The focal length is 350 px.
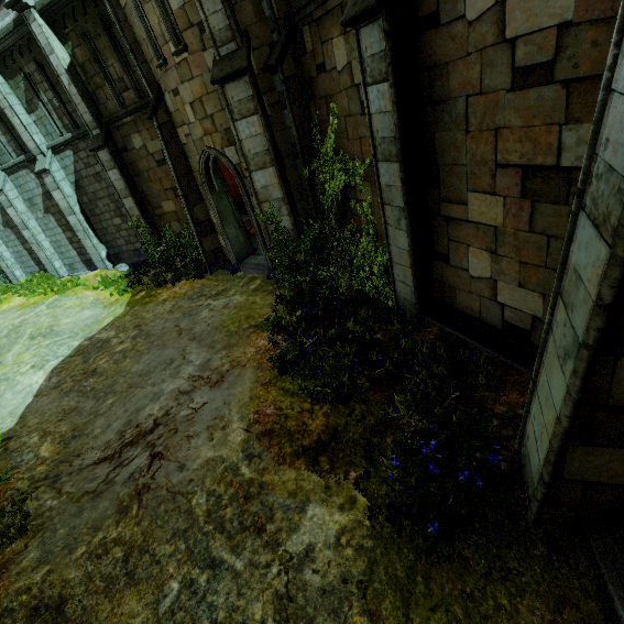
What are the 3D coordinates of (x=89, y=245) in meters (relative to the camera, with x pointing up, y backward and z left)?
(3.12, -15.95, 10.45)

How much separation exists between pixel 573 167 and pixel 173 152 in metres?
10.5

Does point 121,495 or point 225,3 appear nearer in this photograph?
point 121,495

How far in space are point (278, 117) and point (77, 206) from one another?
470 inches

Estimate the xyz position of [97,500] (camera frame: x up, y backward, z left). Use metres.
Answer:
(-3.07, -5.75, 3.53)

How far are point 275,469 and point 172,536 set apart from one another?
166 centimetres

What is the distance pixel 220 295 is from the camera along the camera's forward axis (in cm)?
1113

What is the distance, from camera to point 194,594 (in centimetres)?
431

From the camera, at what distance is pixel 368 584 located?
12.9ft

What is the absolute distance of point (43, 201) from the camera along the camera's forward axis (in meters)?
16.0

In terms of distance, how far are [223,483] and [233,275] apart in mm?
7927

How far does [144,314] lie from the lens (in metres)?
11.5

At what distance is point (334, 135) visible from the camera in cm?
751

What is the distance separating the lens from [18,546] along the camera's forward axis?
5.22m

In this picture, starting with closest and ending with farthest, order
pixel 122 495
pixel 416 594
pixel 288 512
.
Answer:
pixel 416 594, pixel 288 512, pixel 122 495

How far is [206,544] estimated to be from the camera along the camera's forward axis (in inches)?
187

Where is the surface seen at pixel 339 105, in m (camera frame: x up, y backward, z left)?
(4.27, -7.11, -0.55)

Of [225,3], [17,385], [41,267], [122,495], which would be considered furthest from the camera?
[41,267]

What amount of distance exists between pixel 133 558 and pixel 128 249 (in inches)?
558

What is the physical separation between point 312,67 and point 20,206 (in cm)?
1673

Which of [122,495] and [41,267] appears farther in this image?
[41,267]

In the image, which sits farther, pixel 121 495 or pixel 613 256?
pixel 121 495

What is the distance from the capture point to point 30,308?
47.8 feet
